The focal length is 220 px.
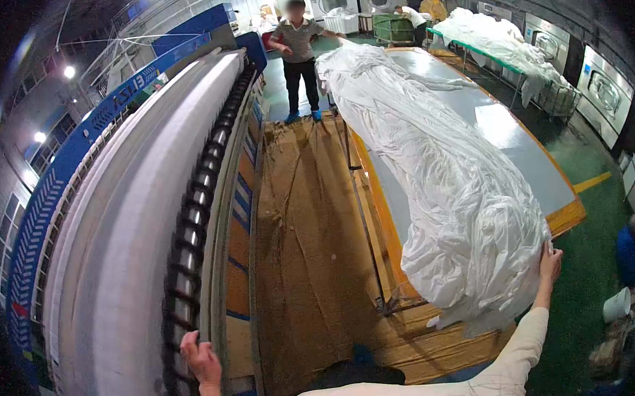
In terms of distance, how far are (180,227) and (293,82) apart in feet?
8.482

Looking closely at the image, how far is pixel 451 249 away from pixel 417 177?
0.297 metres

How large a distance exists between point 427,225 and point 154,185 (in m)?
0.958

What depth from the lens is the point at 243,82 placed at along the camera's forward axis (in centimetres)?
186.9

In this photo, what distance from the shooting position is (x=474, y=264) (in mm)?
483

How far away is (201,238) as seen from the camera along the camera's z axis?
0.816 metres

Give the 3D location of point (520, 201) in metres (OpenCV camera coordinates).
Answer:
(0.603, -0.004, 0.452)

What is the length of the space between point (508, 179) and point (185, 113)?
4.700 ft

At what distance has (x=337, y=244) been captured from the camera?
5.552 ft

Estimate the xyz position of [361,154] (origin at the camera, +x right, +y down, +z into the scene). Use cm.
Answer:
(20.5, -20.5, 101.4)

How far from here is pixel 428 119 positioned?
0.774 m

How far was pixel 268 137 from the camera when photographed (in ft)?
9.634

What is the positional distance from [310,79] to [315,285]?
8.435 ft

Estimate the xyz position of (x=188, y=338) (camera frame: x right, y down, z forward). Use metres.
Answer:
(-0.303, 0.315, 0.366)

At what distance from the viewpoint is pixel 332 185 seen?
214.7cm

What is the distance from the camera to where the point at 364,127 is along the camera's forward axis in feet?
3.581

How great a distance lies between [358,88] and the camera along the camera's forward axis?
123.0cm

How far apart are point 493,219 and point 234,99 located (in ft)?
6.180
